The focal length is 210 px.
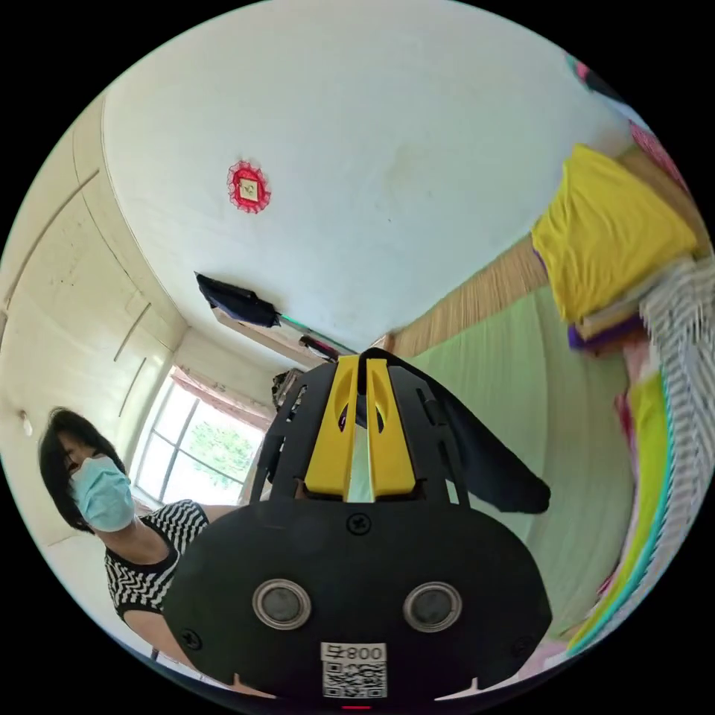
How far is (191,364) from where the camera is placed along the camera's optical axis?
321.9 cm

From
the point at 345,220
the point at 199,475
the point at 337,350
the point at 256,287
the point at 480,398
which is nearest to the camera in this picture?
the point at 480,398

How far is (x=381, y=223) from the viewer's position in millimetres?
844

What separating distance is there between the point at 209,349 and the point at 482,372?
433.2 centimetres

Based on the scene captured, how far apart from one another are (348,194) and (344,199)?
37 mm

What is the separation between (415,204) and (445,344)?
24.59 inches

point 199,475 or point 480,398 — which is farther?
point 199,475

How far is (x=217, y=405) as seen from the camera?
10.594 feet

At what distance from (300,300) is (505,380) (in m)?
1.472

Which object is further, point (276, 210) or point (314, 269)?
point (314, 269)

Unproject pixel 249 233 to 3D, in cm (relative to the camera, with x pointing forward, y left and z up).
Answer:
(107.8, 71.0, 81.9)

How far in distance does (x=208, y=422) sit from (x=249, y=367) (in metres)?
1.343

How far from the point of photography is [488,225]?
2.191ft

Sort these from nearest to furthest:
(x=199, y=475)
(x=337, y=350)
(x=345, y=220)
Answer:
(x=345, y=220) < (x=337, y=350) < (x=199, y=475)

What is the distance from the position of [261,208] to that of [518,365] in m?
1.381

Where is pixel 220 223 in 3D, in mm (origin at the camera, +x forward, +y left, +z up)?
(1032, 944, 933)

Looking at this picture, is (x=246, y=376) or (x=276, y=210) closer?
(x=276, y=210)

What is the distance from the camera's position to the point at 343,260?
110.3 cm

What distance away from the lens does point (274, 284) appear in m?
1.467

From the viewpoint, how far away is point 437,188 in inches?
24.29

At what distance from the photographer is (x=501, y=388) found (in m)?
0.517

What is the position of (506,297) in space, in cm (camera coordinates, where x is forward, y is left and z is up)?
(64.9, -54.6, 24.0)

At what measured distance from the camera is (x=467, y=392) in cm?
63.1
